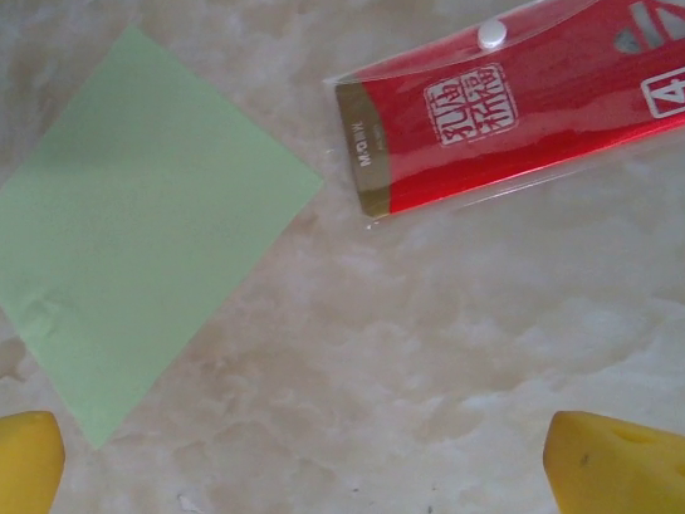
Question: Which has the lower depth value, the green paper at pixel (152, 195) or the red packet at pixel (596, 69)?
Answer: the red packet

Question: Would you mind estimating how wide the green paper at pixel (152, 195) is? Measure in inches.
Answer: 8 in

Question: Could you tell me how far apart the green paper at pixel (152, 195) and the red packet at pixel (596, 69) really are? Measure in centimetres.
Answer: 24 cm

